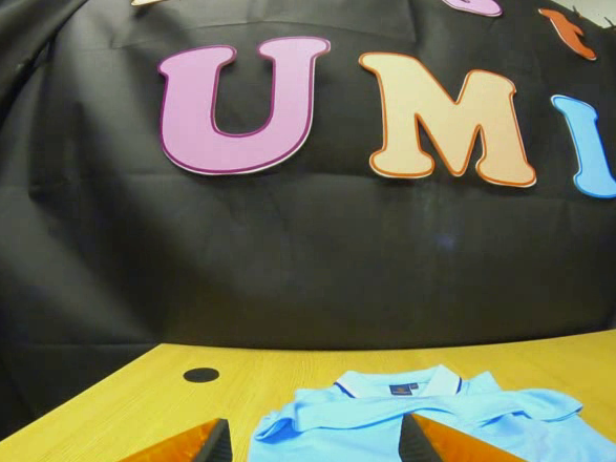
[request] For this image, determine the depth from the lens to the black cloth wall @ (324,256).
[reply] ~52.7cm
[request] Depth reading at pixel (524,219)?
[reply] ~51.5cm
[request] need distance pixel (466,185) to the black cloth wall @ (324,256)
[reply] ~27.8cm
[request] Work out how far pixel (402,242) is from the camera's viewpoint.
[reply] ~52.3cm
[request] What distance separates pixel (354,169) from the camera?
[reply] ~53.0cm
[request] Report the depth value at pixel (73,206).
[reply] ~53.6cm
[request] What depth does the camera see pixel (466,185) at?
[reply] ~52.3cm
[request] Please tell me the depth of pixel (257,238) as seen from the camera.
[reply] ~53.3cm
